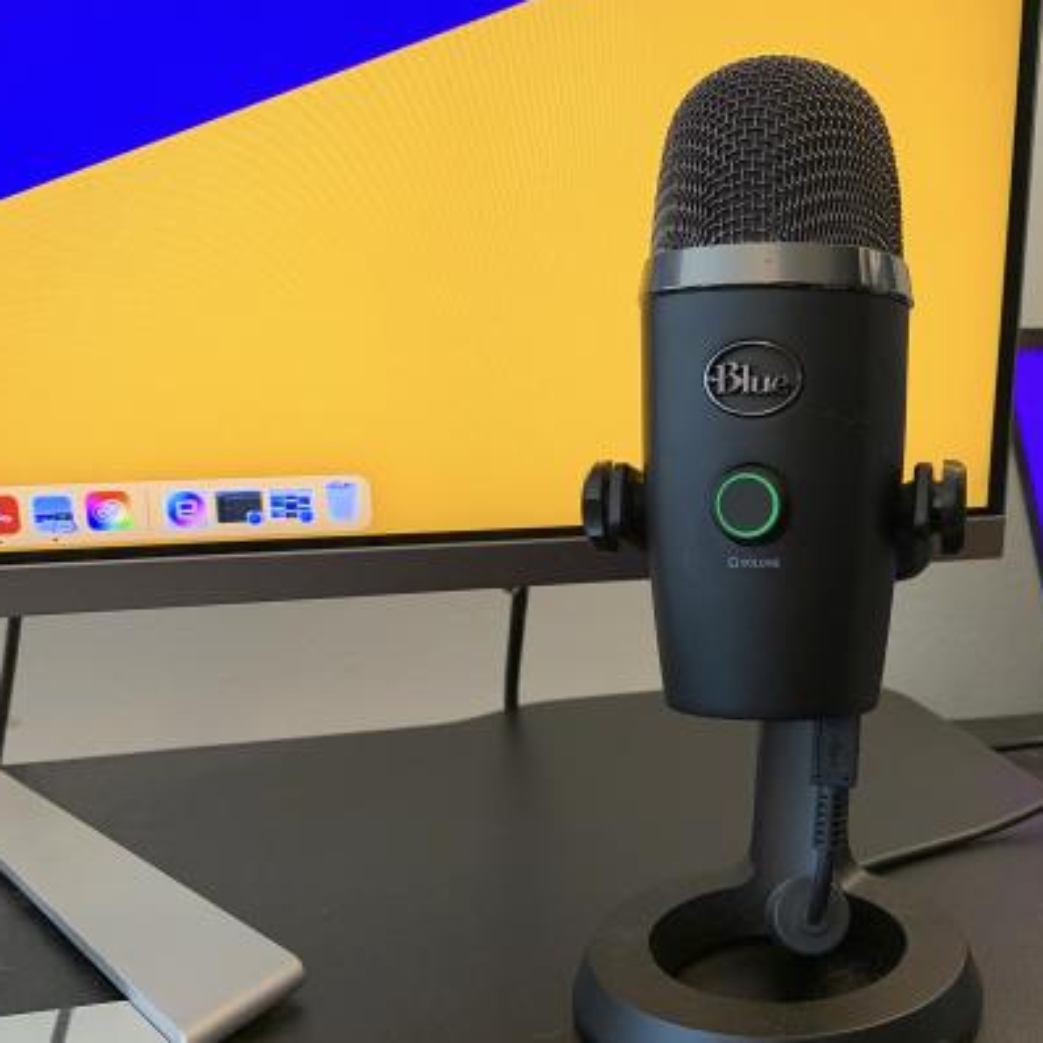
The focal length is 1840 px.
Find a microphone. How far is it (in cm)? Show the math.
Pixel: (776, 403)
Edge pixels: (771, 718), (781, 56)
Apparent span = sqrt((781 - 771)**2 + (718 - 56)**2) = 662 px
True span ~ 16.6 cm
Depth = focal length * true span / apparent span = 1840 * 16.6 / 662 = 46.1 cm
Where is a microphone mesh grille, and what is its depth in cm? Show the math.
Pixel: (778, 161)
Edge pixels: (660, 161), (891, 161)
Apparent span = 891 - 660 = 231 px
True span ~ 5.8 cm
Depth = focal length * true span / apparent span = 1840 * 5.8 / 231 = 46.2 cm
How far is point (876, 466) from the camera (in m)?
0.467
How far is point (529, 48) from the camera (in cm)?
60.8
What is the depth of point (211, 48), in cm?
57.0
